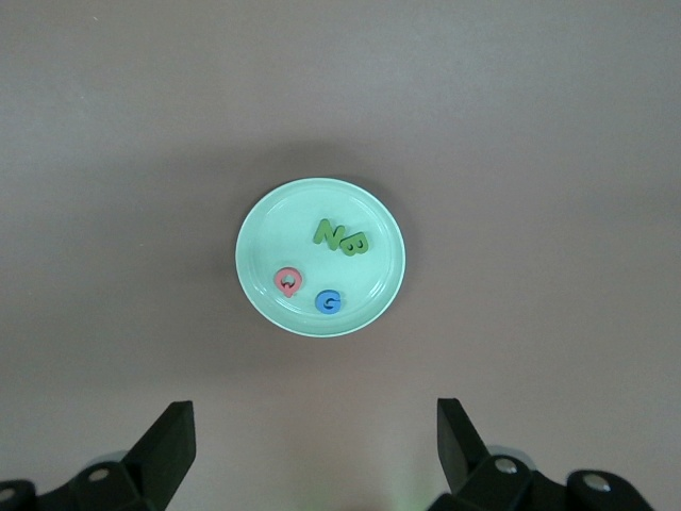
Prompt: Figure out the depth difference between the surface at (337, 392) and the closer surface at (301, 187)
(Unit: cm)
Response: 10.5

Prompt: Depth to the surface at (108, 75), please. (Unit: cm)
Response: 43.9

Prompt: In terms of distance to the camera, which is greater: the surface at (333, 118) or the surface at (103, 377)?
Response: surface at (103, 377)

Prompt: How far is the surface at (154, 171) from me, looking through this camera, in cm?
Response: 47.3

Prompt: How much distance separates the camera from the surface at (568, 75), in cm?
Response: 43.5

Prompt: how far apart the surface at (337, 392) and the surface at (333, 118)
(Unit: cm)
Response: 36.1

